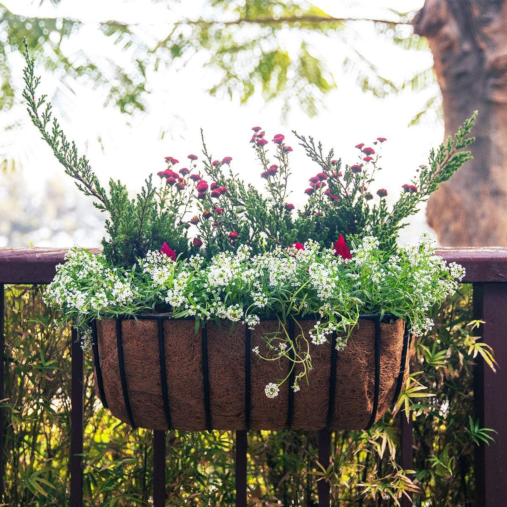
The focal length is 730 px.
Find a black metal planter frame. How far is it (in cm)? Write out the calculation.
Position in the image: (205, 367)
Edge pixels: (96, 364), (403, 369)
Size in the image = √((403 − 96)² + (369 − 364)²) = 307 px
Physical size ≈ 55.8 cm
Distance from the camera = focal length × physical size / size in the image = 730 × 55.8 / 307 = 132.7 cm
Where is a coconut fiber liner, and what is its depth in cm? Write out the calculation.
Position in the image: (238, 378)
Edge pixels: (96, 373), (406, 378)
Size in the image = √((406 − 96)² + (378 − 373)²) = 310 px
Physical size ≈ 56.3 cm
Distance from the camera = focal length × physical size / size in the image = 730 × 56.3 / 310 = 132.6 cm
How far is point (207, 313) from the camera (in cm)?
125.6
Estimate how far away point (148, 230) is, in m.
1.443
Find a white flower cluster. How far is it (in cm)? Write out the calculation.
Position in the image: (264, 291)
Edge pixels: (45, 294), (456, 285)
Size in the image = √((456 − 45)² + (294 − 285)²) = 411 px
Physical size ≈ 73.9 cm
Distance from the camera = focal length × physical size / size in the image = 730 × 73.9 / 411 = 131.3 cm
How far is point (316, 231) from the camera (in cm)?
152.6
